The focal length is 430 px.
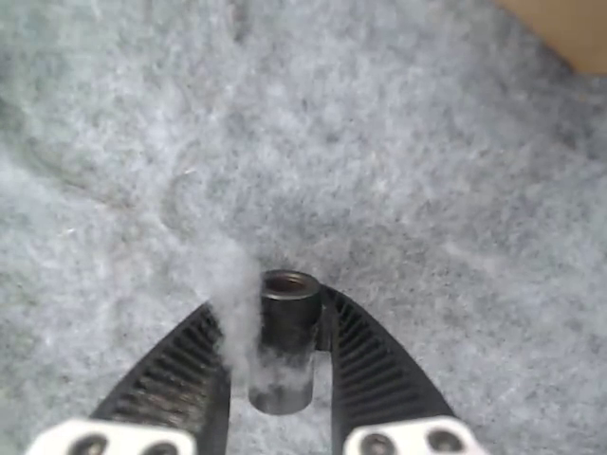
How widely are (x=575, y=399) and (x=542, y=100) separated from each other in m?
0.094

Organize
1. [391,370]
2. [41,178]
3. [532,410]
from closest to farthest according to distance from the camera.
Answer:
[391,370] < [41,178] < [532,410]

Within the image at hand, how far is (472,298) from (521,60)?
6.6 centimetres

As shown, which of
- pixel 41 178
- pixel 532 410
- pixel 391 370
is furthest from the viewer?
pixel 532 410

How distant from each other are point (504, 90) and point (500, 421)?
0.101 metres

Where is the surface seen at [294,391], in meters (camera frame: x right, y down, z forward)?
(-0.005, 0.043, 0.112)

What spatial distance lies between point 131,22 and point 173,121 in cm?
2.5

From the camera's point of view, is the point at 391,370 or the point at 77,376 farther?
the point at 77,376

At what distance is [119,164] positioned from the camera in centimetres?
11.3

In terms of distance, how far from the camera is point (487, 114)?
0.366 ft

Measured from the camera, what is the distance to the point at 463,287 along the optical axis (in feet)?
0.410

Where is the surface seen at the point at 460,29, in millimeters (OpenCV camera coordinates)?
(36, -49, 106)

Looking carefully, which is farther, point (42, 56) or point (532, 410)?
point (532, 410)

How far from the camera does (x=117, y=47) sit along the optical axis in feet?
0.348

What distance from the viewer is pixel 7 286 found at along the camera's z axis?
12.1 centimetres

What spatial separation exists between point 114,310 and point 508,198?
0.116m

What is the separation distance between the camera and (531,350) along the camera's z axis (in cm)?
13.1

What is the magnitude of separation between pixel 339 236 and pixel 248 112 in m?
0.041

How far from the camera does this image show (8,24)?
10.4 cm

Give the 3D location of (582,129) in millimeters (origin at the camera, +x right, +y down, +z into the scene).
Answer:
(71, -26, 113)

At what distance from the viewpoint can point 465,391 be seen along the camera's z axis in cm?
13.4

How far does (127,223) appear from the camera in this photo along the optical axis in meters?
0.117
